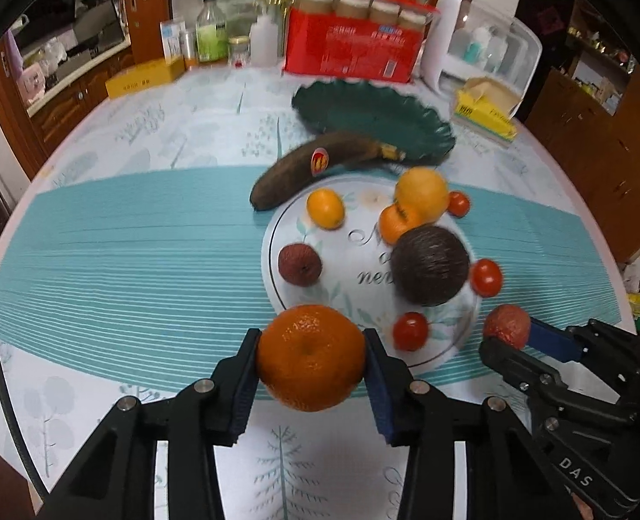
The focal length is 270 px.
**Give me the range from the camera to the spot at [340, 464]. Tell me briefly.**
The spot at [340, 464] sits about 13.5 cm away.

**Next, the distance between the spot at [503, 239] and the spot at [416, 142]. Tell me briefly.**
It comes to 17.6 cm.

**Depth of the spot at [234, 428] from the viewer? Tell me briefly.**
Somewhere near 6.4 cm.

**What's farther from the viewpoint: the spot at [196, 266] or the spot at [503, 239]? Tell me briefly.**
The spot at [503, 239] is deeper.

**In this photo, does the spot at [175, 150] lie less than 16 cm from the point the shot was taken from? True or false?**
false

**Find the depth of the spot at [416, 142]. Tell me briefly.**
I'd say 33.4 cm.

